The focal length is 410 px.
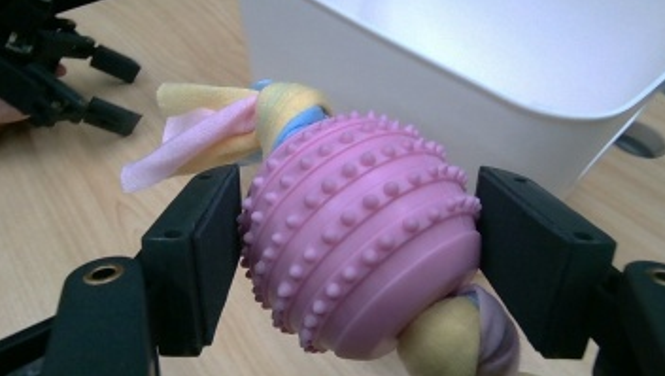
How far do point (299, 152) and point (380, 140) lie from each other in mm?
18

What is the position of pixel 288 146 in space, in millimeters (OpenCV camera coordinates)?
(-10, -9, 92)

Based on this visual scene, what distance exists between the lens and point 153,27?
18.22 inches

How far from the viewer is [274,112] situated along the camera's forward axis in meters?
0.119

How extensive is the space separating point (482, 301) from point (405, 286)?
0.018 metres

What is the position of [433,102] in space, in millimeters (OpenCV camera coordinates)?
(46, -39, 187)

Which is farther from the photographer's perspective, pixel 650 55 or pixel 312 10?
pixel 650 55

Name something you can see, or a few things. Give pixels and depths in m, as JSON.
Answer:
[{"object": "pink studded ball toy", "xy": [361, 250], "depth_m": 0.076}]

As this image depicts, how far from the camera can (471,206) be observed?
0.292ft

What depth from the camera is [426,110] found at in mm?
194

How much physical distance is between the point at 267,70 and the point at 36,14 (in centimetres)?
16.7

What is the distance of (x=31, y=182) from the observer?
1.040ft

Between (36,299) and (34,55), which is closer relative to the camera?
(36,299)

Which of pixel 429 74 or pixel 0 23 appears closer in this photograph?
pixel 429 74

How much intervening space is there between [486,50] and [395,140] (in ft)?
0.984

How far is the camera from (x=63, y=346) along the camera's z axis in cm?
5.2

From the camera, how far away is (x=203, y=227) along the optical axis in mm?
74

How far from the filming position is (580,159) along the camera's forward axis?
0.178 metres
